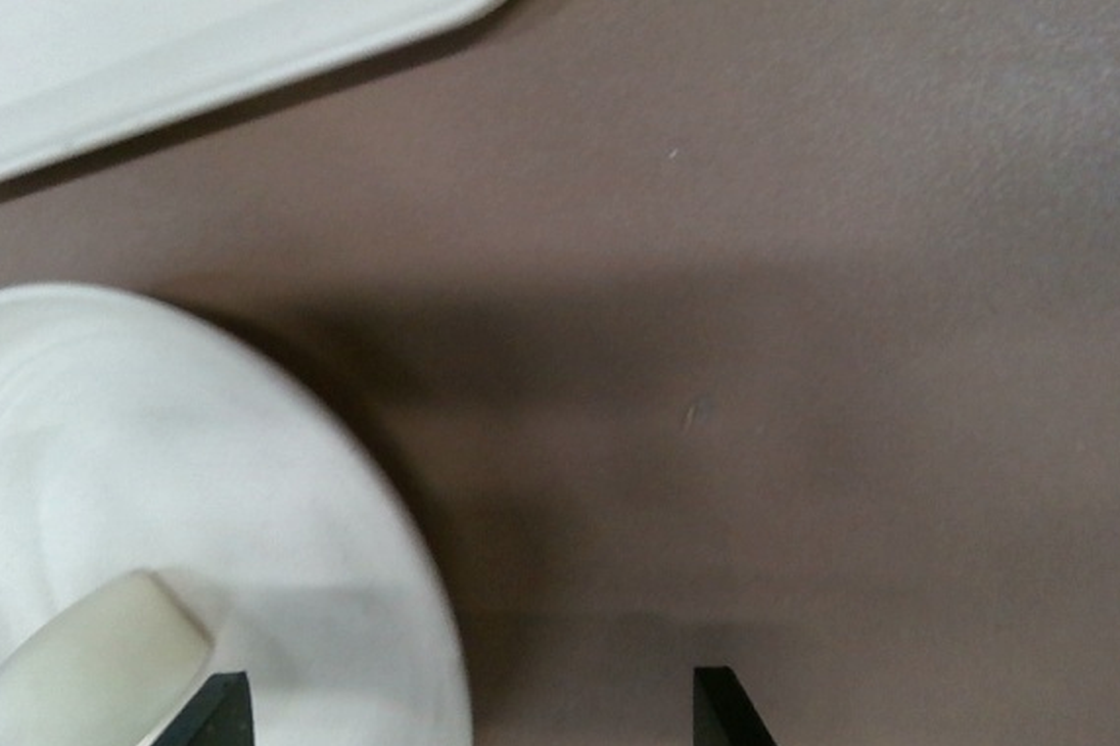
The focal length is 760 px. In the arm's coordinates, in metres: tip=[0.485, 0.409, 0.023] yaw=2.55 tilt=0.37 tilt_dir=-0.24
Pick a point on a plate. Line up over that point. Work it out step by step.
Plate: pixel (91, 435)
Where the gripper would land: (510, 632)
Error right in the picture ≈ -0.119 m
Error up in the picture ≈ 0.041 m
Picture right, in the arm's axes = (cos(yaw), sin(yaw)) = (cos(2.55), sin(2.55)) = (-0.830, 0.558)
Picture up, in the arm's axes = (-sin(yaw), cos(yaw)) = (-0.558, -0.830)
Move = error right * picture right + error up * picture up = -0.119 * (-0.830, 0.558) + 0.041 * (-0.558, -0.830) = (0.076, -0.100) m
Goal = tip + move = (0.485, 0.409) + (0.076, -0.100) = (0.561, 0.309) m
Length of the move = sqrt(0.076^2 + (-0.100)^2) = 0.126 m
Lined up to begin with (within 0.02 m)? 0.126 >= 0.02, so no
